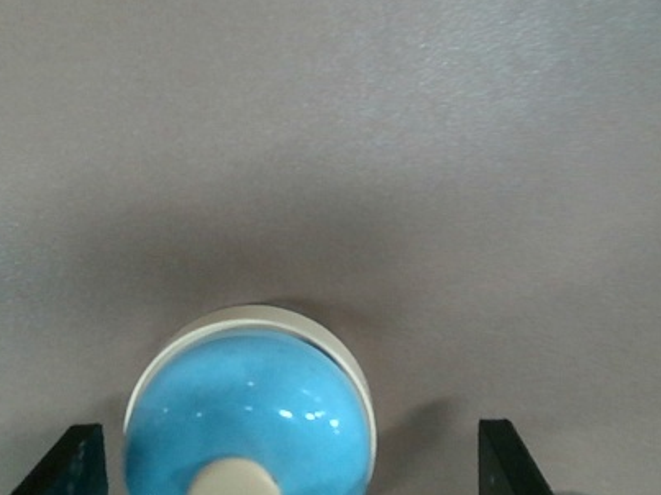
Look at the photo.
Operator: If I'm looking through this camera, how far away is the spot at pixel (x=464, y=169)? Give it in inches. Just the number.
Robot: 6.4
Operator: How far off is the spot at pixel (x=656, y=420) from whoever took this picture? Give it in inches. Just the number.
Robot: 6.7
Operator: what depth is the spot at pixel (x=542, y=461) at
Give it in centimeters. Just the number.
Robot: 17.3
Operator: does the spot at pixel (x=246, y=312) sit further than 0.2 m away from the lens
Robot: nope
